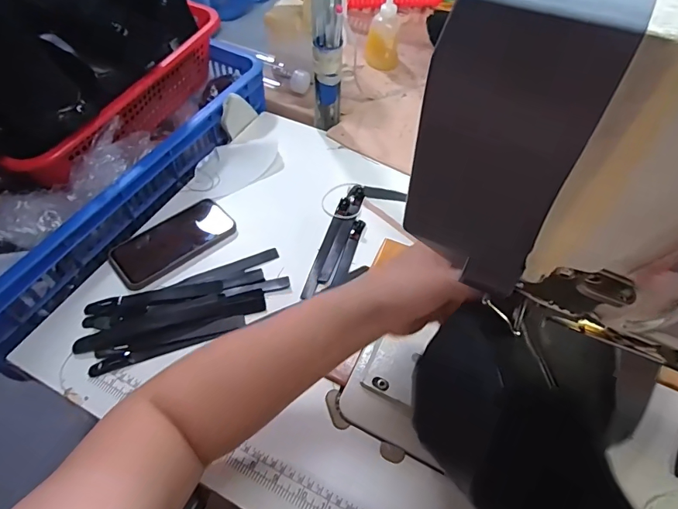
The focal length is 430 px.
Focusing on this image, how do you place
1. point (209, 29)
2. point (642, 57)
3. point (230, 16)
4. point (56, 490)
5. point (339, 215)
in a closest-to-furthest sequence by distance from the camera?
point (642, 57), point (56, 490), point (339, 215), point (209, 29), point (230, 16)

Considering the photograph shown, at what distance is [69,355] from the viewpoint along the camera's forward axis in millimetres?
473

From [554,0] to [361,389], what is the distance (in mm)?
408

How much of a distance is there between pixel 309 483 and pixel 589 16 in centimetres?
42.3

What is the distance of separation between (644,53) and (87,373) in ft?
1.73

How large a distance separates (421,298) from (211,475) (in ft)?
0.84

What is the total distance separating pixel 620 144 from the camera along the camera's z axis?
0.12 metres

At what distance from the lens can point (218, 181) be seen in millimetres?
644

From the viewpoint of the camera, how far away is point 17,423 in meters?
1.14

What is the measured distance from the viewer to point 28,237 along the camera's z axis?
51.9 cm

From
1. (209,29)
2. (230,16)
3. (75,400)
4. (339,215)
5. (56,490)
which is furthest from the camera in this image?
(230,16)

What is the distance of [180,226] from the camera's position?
0.59 m

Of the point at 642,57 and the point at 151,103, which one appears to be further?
the point at 151,103

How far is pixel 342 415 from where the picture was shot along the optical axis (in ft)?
1.49

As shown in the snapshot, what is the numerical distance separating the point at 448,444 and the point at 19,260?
0.49 metres

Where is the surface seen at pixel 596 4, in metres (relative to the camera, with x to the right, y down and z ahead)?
(0.063, -0.061, 0.106)

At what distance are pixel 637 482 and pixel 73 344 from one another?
0.58 meters

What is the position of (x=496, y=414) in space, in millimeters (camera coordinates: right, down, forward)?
(97, 98, 271)

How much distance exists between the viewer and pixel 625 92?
0.369 ft

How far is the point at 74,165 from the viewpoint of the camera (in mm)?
566

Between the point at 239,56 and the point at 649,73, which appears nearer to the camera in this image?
the point at 649,73

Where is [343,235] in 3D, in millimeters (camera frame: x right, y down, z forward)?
(6, -27, 595)

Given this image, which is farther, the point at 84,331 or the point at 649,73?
the point at 84,331
